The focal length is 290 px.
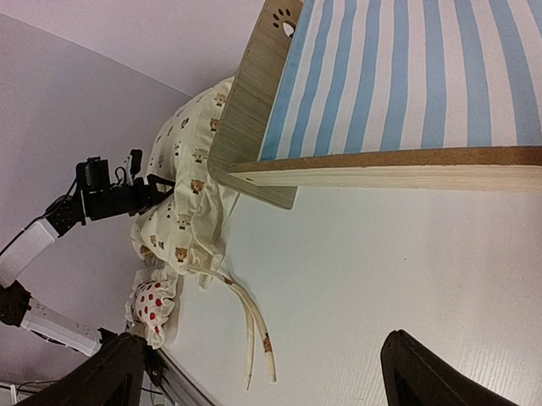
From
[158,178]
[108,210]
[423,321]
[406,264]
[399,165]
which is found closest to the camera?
[399,165]

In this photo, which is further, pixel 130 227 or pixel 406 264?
pixel 130 227

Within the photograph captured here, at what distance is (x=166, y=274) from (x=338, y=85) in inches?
22.31

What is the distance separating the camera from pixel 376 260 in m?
0.305

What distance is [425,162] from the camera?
171 mm

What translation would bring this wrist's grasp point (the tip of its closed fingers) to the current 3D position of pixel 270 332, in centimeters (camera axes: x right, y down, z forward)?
(0.8, 13.5, 29.9)

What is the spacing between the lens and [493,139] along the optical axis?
0.529 feet

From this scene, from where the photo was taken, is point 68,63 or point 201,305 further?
point 68,63

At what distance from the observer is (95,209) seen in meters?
0.497

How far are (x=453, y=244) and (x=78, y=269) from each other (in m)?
0.877

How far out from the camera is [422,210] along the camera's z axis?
279 millimetres

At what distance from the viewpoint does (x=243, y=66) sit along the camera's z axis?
14.69 inches

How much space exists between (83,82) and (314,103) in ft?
2.501

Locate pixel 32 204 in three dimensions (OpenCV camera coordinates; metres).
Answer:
(-0.646, 0.002, 0.630)

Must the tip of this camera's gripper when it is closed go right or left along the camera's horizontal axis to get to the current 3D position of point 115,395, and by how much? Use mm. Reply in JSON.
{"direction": "left", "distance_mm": 52}

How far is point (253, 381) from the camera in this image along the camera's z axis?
0.384m

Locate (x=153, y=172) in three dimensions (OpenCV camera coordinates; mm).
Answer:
(-283, -80, 699)

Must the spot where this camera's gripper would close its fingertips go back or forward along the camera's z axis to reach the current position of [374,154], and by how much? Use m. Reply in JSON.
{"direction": "forward", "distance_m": 0.111}

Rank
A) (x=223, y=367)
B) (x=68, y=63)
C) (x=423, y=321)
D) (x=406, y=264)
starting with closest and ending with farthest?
(x=423, y=321)
(x=406, y=264)
(x=223, y=367)
(x=68, y=63)

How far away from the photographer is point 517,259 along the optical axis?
188 mm

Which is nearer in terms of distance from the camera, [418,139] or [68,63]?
[418,139]

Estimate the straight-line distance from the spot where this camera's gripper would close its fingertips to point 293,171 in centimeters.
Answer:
20.0

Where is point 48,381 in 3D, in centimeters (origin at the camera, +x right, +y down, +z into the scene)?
(-68.3, 56.0, 61.9)

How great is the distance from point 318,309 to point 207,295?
27.2cm

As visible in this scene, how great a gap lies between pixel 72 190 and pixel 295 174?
47.0cm

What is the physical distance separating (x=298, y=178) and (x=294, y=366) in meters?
0.245

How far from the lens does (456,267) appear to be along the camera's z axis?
0.232 m
